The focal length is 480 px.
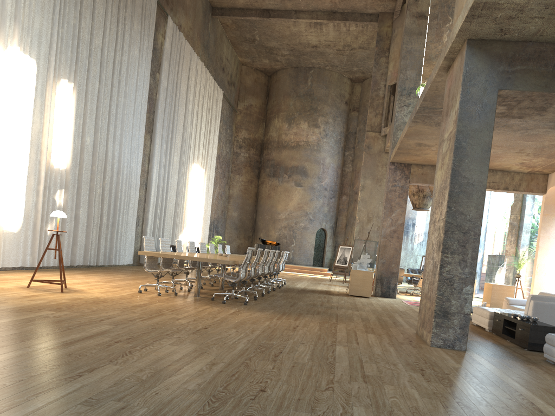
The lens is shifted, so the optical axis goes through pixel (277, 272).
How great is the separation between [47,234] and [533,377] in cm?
1019

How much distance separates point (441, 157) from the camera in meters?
6.65

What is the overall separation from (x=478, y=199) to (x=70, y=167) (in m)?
9.55

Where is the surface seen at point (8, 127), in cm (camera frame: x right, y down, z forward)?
(-529, -286, 937)

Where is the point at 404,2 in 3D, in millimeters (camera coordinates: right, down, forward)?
(5127, -10941, 19295)

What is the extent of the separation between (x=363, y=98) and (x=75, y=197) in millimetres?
20823

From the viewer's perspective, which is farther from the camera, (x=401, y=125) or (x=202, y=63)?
(x=202, y=63)

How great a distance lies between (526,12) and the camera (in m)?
5.15

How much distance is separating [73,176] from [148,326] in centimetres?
791

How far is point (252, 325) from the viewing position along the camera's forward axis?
6.26m

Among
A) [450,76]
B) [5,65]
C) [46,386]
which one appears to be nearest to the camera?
[46,386]

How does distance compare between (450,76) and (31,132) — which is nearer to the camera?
(450,76)

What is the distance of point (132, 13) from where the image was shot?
13.8 meters

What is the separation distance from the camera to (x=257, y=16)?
2106 cm

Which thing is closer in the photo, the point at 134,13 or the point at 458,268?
the point at 458,268

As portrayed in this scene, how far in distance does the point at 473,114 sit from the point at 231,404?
4846 mm

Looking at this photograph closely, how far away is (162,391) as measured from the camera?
124 inches

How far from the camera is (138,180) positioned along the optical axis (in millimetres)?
15486

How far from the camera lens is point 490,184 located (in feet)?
43.2

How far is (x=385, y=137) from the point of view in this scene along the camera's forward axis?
798 inches

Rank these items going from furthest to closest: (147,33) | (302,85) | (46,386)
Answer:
(302,85)
(147,33)
(46,386)

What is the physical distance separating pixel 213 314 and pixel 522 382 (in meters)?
3.98

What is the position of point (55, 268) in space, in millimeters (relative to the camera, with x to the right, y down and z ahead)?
(-5471, -98, 11741)
